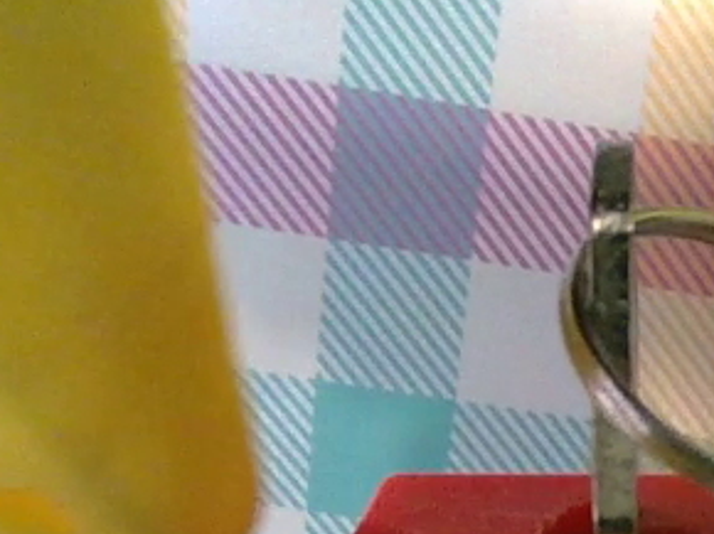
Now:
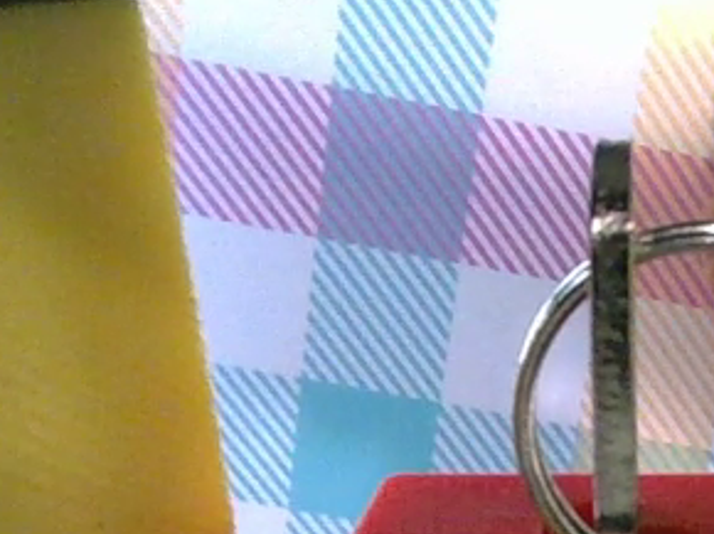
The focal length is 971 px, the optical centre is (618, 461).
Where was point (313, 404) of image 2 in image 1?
[328, 405]
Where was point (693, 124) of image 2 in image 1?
[701, 113]
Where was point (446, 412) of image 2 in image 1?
[462, 409]
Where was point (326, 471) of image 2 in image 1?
[341, 472]
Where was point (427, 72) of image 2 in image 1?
[433, 69]
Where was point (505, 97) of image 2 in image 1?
[513, 91]
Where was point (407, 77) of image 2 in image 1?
[414, 74]
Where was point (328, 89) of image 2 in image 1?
[335, 89]
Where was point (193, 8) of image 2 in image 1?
[198, 12]
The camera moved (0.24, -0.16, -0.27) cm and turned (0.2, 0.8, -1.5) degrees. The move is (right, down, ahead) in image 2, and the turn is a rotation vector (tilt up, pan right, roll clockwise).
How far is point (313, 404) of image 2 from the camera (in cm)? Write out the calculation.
Match in image 1: (328, 405)
Lens distortion: small
Corrected for the turn = (328, 405) rotated by (-0.2, -0.8, 1.5) degrees = (315, 400)
Disparity in y = 400 - 404 = -4 px, too small to triangulate
Depth by eye ≈ 61.0 cm
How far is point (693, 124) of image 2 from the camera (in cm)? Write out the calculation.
Match in image 1: (701, 113)
Lens distortion: small
Corrected for the turn = (701, 113) rotated by (-0.2, -0.8, 1.5) degrees = (696, 119)
Disparity in y = 119 - 124 = -5 px, too small to triangulate
Depth by eye ≈ 56.8 cm
